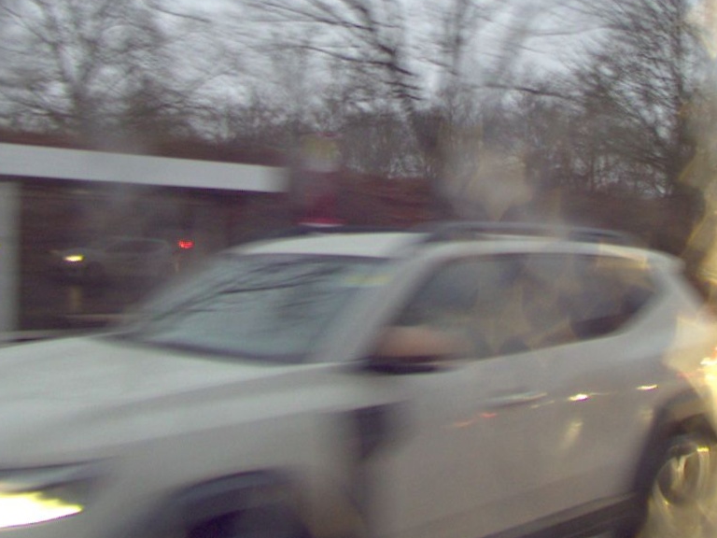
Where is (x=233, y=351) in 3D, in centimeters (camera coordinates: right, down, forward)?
(-45, 29, 335)

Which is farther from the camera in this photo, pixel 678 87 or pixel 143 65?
pixel 143 65

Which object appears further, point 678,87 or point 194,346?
point 678,87

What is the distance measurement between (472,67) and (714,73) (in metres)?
14.5

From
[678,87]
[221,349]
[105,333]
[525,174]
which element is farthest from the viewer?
[678,87]

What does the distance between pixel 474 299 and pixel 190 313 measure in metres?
1.41

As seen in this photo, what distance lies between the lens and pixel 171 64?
39976 millimetres

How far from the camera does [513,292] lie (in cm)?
387

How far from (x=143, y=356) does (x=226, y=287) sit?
117 centimetres

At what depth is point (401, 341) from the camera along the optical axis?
3382 mm

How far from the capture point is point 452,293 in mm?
3952

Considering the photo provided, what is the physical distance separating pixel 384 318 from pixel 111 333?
1.46m

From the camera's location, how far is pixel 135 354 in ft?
11.0

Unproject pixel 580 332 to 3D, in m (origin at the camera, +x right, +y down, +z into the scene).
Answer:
(0.93, 0.26, 3.94)

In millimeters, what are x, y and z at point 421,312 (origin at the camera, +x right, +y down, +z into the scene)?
(232, 153, 3431)

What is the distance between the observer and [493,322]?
3961mm

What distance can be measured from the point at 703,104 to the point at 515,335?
2712 cm

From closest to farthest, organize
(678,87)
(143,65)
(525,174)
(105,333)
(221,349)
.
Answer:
(221,349) → (105,333) → (525,174) → (678,87) → (143,65)

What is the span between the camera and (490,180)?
72.9ft

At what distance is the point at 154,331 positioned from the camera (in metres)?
4.25

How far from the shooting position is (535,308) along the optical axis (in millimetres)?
3998

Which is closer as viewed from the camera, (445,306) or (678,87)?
(445,306)

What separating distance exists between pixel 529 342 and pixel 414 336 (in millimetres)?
638
